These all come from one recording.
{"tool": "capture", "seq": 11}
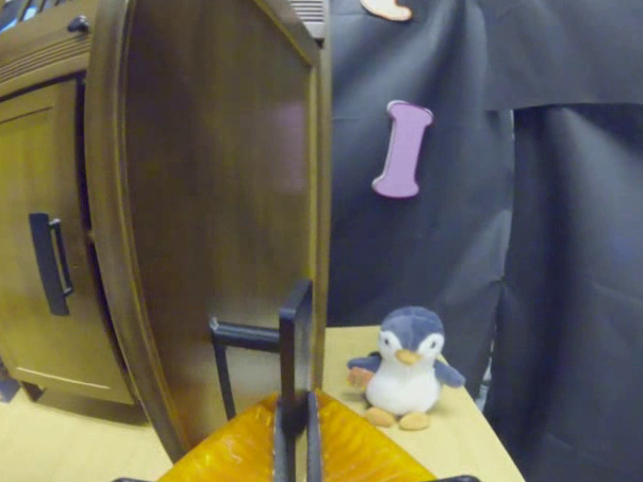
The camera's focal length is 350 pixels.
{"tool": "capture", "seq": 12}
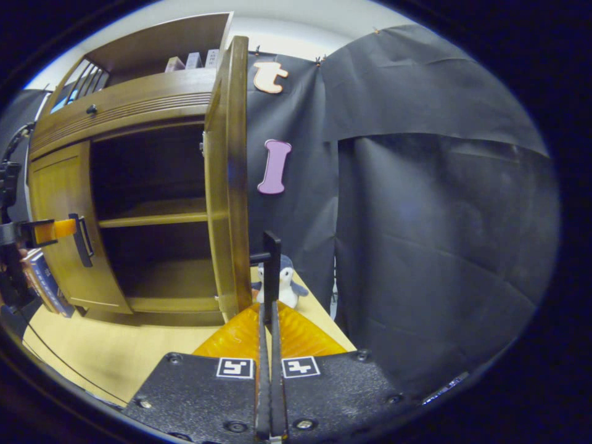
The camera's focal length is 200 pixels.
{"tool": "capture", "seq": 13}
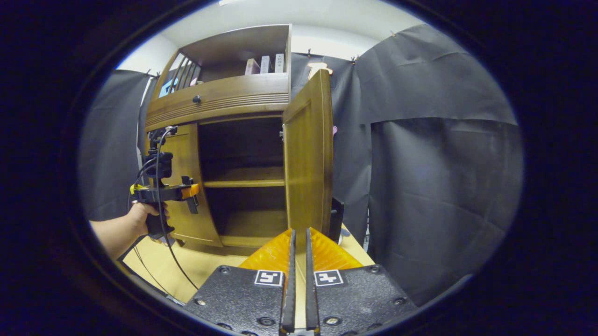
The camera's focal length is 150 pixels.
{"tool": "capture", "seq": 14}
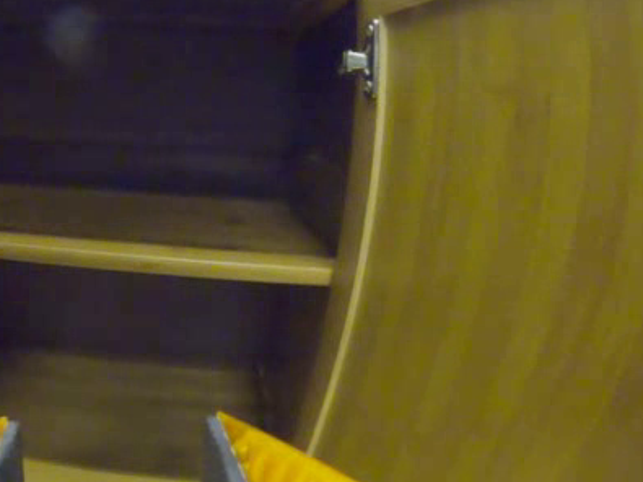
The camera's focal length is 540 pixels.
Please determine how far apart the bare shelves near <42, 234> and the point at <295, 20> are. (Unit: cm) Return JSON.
{"value_cm": 32.3}
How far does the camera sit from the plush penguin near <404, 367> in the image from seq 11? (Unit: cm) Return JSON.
{"value_cm": 49.0}
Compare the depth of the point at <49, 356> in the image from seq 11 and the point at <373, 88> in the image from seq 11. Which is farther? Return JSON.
{"value": "point at <373, 88> in the image from seq 11"}
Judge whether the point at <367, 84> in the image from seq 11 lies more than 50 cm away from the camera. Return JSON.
{"value": true}
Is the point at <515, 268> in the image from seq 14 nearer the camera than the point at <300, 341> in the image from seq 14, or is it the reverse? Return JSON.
{"value": "point at <515, 268> in the image from seq 14"}
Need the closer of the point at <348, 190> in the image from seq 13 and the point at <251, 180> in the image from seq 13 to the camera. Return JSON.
{"value": "point at <251, 180> in the image from seq 13"}
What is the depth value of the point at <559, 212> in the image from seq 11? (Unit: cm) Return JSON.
{"value_cm": 64.9}
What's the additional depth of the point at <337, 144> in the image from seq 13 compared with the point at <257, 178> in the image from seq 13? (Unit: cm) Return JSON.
{"value_cm": 57.6}
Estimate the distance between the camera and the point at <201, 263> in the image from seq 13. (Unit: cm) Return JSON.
{"value_cm": 42.4}
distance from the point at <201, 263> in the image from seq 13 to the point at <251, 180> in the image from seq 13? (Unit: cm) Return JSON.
{"value_cm": 50.4}
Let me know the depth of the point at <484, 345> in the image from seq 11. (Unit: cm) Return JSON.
{"value_cm": 101.9}
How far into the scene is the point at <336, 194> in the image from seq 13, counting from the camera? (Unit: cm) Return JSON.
{"value_cm": 113.1}
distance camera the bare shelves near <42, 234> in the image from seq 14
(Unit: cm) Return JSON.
{"value_cm": 34.6}
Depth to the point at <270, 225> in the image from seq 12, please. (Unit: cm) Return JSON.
{"value_cm": 107.3}
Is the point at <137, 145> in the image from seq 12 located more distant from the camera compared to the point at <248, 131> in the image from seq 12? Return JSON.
{"value": false}
